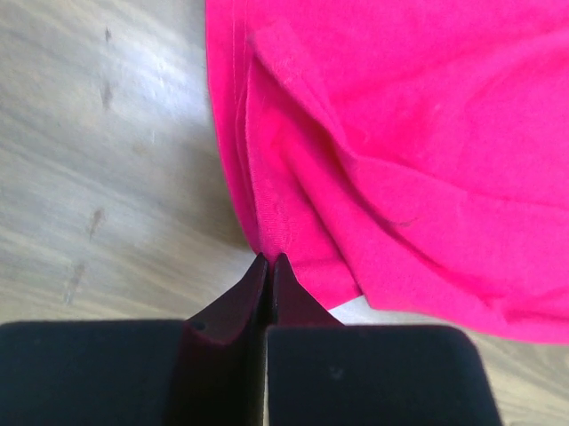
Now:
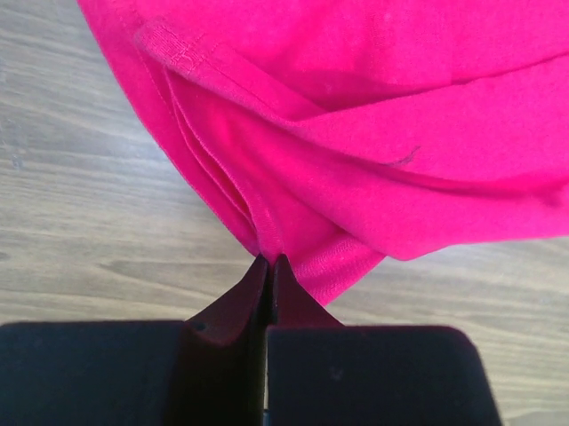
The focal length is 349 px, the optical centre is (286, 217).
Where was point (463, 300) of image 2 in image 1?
out of view
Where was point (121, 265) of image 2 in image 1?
hidden
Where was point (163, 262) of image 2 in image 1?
hidden
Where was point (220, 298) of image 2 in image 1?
on the gripper
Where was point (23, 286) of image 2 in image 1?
out of view
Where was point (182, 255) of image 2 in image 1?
hidden
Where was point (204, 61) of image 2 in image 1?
moved
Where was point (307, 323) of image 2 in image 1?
on the gripper
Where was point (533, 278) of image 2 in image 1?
out of view
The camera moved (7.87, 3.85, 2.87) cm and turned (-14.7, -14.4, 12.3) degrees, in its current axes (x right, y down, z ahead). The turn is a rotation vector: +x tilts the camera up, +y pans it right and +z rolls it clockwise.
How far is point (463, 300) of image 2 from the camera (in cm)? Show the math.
In image 1: out of view, so can't triangulate
Estimated depth ≈ 22.9 cm
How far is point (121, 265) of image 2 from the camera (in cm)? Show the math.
In image 1: hidden, so can't triangulate
Estimated depth ≈ 20.0 cm
